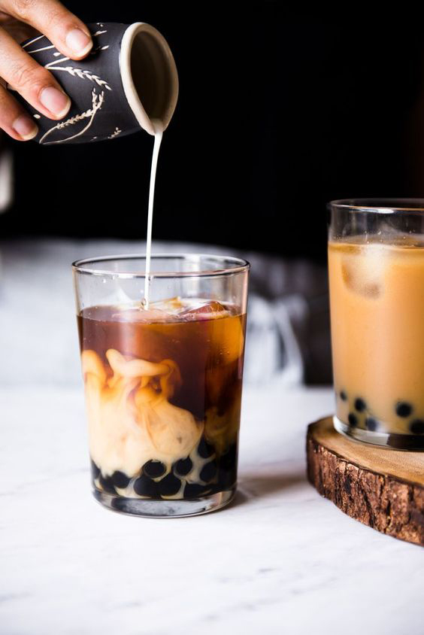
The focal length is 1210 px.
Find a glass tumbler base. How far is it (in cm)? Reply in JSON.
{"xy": [165, 505], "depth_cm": 57.0}
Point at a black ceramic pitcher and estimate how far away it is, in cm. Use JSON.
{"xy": [109, 85], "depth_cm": 56.7}
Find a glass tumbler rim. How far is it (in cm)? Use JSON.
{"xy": [182, 256], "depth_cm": 61.4}
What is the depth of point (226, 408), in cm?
57.8
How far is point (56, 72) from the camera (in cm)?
58.7
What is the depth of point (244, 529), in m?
0.563
